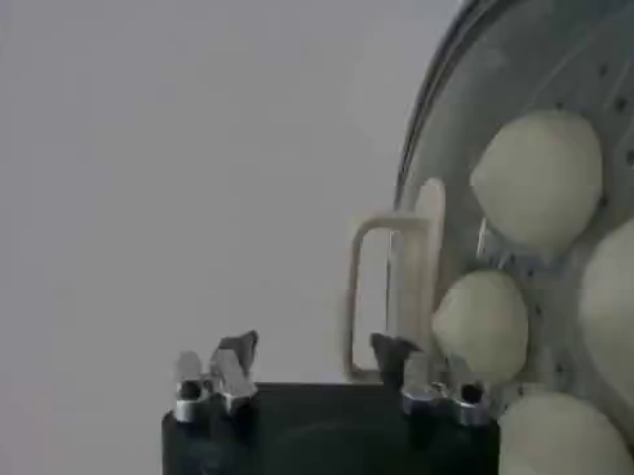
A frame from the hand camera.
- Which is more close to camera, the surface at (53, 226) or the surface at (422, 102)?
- The nearer one is the surface at (422, 102).
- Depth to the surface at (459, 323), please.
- Close to 301 mm.
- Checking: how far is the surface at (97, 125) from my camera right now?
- 515 mm, roughly.
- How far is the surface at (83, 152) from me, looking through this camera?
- Roughly 517 mm from the viewpoint.
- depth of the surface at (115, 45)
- The depth is 517 mm.
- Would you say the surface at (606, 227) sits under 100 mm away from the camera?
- No.
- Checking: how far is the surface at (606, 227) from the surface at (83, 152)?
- Looks like 538 mm.
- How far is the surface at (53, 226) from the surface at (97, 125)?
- It comes to 139 mm.
